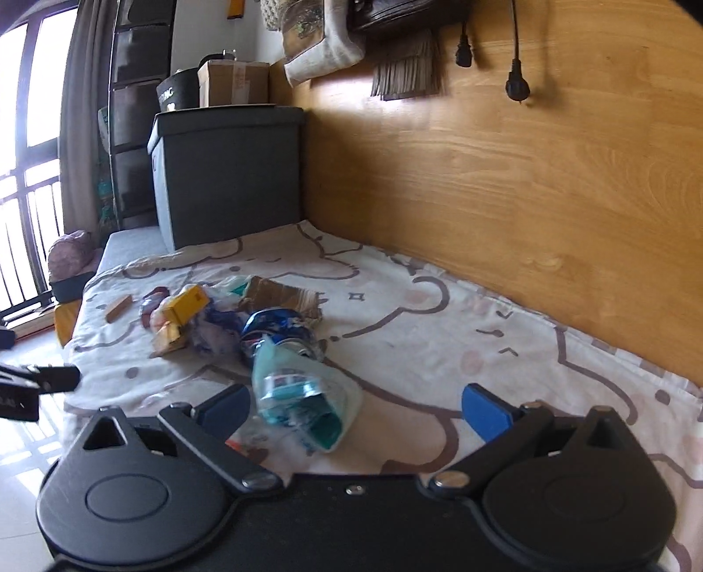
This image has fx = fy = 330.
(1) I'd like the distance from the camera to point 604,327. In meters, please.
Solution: Looks like 0.351m.
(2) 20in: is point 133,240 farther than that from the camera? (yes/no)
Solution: yes
